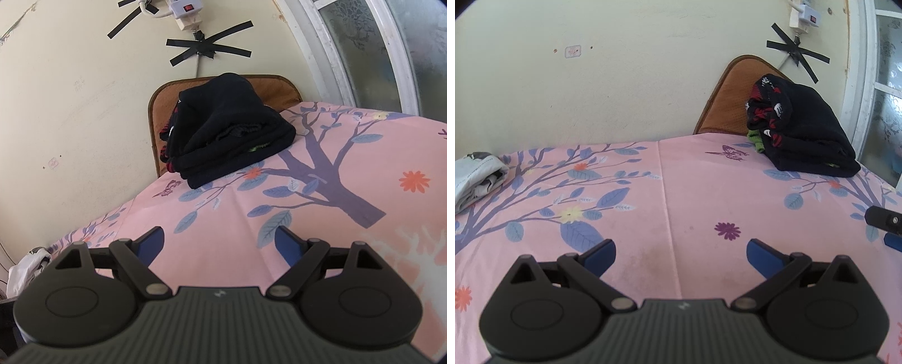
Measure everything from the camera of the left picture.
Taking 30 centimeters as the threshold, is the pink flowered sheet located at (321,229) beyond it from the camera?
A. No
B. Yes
A
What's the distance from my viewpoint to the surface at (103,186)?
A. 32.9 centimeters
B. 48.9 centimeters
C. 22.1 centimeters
B
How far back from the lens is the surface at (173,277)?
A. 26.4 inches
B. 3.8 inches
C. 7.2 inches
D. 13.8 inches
C
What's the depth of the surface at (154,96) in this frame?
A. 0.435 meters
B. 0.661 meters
A
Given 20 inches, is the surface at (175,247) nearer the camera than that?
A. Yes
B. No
A
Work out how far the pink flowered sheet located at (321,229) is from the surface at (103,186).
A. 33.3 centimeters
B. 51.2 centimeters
B
